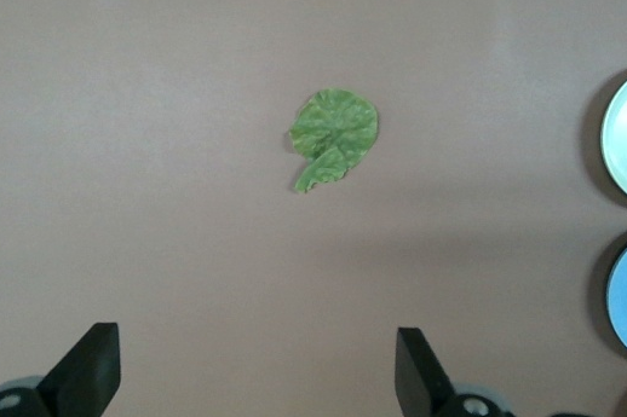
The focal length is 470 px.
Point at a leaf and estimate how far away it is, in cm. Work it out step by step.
Position in the image: (334, 131)
Endpoints: (296, 117), (356, 164)
Span in pixels = √((356 - 296)² + (164 - 117)²) = 76 px
Actual span ≈ 10.1 cm
Depth = focal length × actual span / span in pixels = 470 × 10.1 / 76 = 62.5 cm
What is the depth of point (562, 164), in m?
0.625
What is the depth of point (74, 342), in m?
0.645
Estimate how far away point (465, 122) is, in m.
0.623
